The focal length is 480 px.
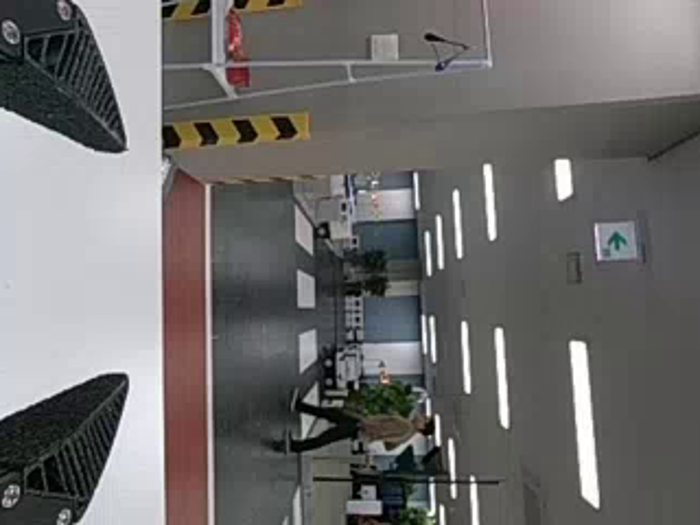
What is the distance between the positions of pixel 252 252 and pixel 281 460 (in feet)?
7.913

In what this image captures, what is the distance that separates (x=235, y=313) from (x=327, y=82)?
221.2 cm

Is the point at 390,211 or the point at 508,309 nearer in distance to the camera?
the point at 508,309

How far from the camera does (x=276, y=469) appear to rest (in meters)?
4.895

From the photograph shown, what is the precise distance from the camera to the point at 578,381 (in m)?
3.934

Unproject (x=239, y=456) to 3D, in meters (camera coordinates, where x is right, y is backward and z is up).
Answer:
(-0.873, -3.676, -1.525)

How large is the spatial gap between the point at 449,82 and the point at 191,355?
2097mm

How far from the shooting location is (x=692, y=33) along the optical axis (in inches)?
83.66

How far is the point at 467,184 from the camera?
7.816 m

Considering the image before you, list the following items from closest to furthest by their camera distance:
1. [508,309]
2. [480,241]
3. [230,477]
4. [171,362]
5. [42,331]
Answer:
[42,331]
[171,362]
[230,477]
[508,309]
[480,241]

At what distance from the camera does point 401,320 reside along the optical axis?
9.531 metres

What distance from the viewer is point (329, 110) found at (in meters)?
2.206

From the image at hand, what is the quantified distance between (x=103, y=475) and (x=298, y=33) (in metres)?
2.244

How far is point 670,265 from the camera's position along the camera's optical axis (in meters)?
2.782

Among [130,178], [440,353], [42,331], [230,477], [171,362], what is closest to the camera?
[42,331]

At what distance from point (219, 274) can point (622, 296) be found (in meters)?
2.758

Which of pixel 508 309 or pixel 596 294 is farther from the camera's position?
pixel 508 309

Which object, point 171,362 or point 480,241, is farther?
point 480,241

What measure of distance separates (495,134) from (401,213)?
7.539 m

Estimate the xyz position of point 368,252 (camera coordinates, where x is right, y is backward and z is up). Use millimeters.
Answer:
(362, -9921, 204)

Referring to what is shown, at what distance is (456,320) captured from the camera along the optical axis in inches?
343.72

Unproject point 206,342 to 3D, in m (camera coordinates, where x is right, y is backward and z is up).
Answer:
(-0.963, -3.115, -0.535)

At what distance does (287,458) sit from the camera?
5524 millimetres
